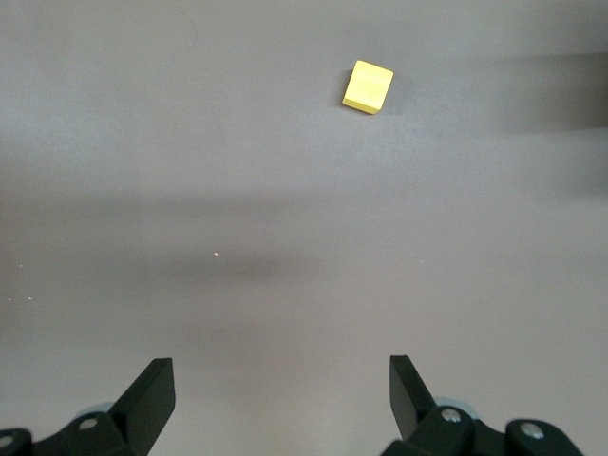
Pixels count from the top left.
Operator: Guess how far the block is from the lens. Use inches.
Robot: 18.0
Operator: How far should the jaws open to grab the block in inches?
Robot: 2.0
